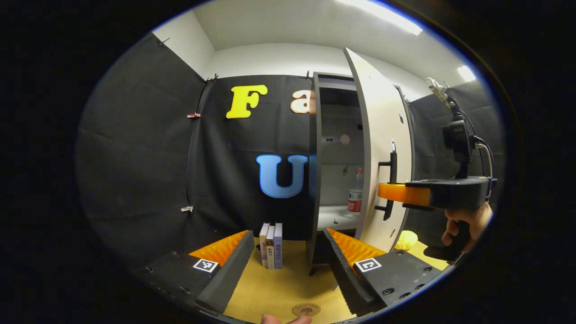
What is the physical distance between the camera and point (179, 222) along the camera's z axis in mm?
649

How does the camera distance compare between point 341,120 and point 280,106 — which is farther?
point 280,106

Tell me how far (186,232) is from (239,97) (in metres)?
1.16

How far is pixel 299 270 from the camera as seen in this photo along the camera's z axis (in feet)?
1.69

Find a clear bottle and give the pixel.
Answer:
(355, 196)

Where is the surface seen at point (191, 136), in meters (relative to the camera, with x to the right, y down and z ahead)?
(-0.669, -0.213, 0.835)

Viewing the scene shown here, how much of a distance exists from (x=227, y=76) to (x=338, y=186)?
4.174 feet

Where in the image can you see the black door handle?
[393,167]

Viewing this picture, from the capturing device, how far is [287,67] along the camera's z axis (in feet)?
3.15

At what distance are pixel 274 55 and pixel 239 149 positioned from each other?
1045 millimetres

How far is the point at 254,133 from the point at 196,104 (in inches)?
22.08

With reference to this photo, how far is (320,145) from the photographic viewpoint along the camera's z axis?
16.97 inches

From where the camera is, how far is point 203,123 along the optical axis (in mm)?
871

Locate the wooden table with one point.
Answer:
(270, 287)

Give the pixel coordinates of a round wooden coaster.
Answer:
(306,309)

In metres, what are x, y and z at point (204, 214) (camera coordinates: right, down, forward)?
(-0.597, 0.426, 0.859)

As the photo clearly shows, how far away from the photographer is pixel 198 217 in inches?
32.81

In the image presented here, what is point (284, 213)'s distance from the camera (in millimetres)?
882

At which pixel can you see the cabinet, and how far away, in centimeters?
[335, 148], 72.1 centimeters

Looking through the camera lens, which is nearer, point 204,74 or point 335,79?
point 335,79

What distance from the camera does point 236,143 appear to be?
898 mm

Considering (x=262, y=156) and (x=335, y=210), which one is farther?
(x=262, y=156)
